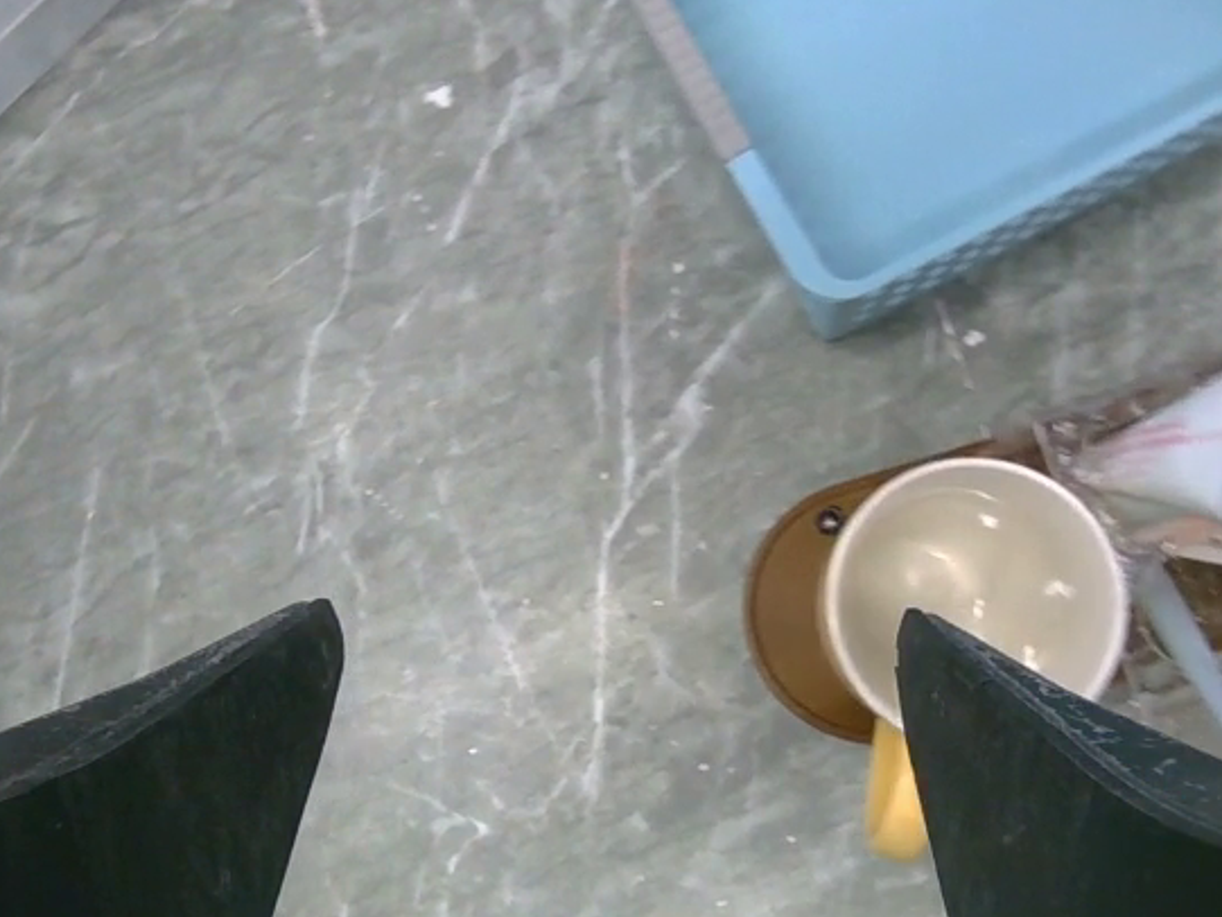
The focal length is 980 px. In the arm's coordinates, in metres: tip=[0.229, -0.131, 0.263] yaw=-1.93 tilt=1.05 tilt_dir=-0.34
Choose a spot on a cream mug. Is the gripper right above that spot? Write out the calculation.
Cream mug: pixel (972, 543)
Where the gripper would land: (670, 660)
Gap right in the image ≈ 0.106 m
Gap up in the image ≈ 0.040 m
Image right, in the arm's axes = (cos(yaw), sin(yaw)) = (cos(-1.93), sin(-1.93)) = (-0.352, -0.936)
Image up, in the arm's axes = (-sin(yaw), cos(yaw)) = (0.936, -0.352)
Move = gap right · image right + gap up · image up = 0.106 · (-0.352, -0.936) + 0.040 · (0.936, -0.352) = (0.000, -0.113) m
Goal = tip + move = (0.229, -0.131) + (0.000, -0.113) = (0.229, -0.244) m
Distance to move = √(0.000² + (-0.113)²) = 0.113 m
Lined up (within 0.02 m)? 0.113 ≥ 0.02, so no
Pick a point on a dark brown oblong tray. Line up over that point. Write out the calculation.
Dark brown oblong tray: pixel (807, 685)
Where the gripper would land: (670, 660)
Gap right in the image ≈ 0.053 m
Gap up in the image ≈ -0.009 m
Image right, in the arm's axes = (cos(yaw), sin(yaw)) = (cos(-1.93), sin(-1.93)) = (-0.352, -0.936)
Image up, in the arm's axes = (-sin(yaw), cos(yaw)) = (0.936, -0.352)
Move = gap right · image right + gap up · image up = 0.053 · (-0.352, -0.936) + (-0.009) · (0.936, -0.352) = (-0.027, -0.046) m
Goal = tip + move = (0.229, -0.131) + (-0.027, -0.046) = (0.202, -0.177) m
Distance to move = √((-0.027)² + (-0.046)²) = 0.053 m
Already lined up (within 0.02 m)? 0.053 ≥ 0.02, so no
